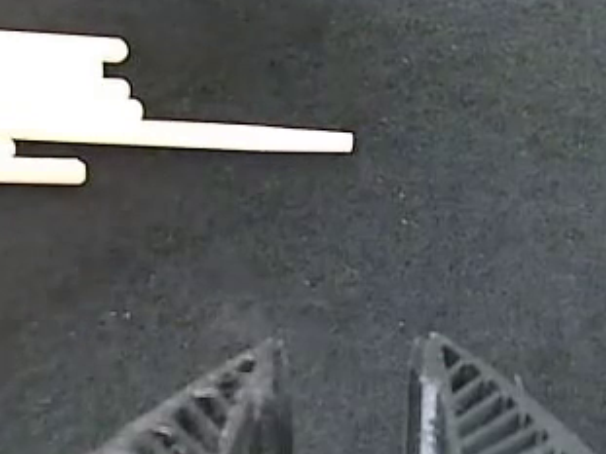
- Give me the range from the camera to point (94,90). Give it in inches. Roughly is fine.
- Approximately 9in
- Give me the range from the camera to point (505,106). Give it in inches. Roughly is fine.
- Approximately 9in
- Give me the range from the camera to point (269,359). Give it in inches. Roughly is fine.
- Approximately 5in
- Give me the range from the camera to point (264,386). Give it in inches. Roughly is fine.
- Approximately 5in
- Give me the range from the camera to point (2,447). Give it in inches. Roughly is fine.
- Approximately 8in
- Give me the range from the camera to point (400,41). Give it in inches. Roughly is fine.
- Approximately 10in
